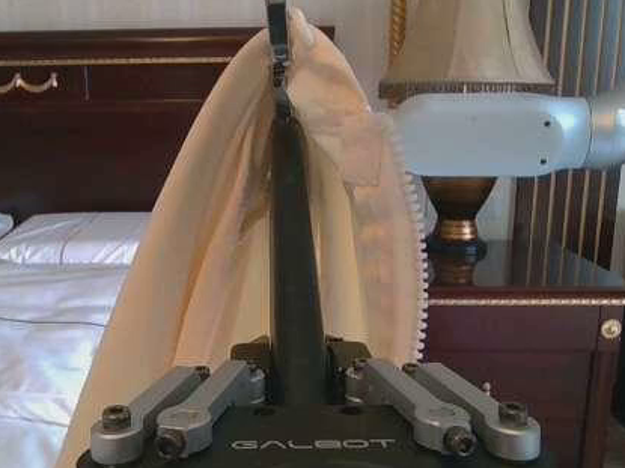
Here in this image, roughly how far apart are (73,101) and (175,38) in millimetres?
356

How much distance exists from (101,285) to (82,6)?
1036mm

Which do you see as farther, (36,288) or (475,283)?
(475,283)

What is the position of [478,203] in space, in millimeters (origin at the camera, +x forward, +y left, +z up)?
(1565, -423, 78)

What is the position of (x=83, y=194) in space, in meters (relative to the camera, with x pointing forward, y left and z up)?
(1.745, 0.693, 0.119)

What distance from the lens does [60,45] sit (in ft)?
5.36

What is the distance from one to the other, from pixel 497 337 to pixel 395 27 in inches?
36.31

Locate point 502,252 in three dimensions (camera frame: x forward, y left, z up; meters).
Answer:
(1.651, -0.510, -0.048)

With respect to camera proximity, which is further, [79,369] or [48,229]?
[48,229]

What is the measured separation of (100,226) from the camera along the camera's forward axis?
4.910ft

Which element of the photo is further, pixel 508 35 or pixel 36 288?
pixel 508 35

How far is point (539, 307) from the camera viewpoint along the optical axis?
4.471ft

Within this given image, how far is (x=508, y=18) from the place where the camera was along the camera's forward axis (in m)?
1.43

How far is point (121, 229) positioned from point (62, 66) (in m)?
0.56

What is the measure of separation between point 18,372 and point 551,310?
1.10m

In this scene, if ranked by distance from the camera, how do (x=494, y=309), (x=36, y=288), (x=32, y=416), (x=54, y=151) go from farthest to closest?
(x=54, y=151), (x=494, y=309), (x=36, y=288), (x=32, y=416)

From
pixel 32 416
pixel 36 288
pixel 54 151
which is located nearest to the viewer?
pixel 32 416

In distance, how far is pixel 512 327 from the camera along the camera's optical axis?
1.37 meters

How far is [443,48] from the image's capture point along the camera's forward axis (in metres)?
1.44

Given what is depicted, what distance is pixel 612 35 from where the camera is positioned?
5.811 ft

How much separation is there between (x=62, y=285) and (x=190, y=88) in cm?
83.9

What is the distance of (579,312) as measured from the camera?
4.487 ft

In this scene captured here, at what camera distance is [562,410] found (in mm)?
1427
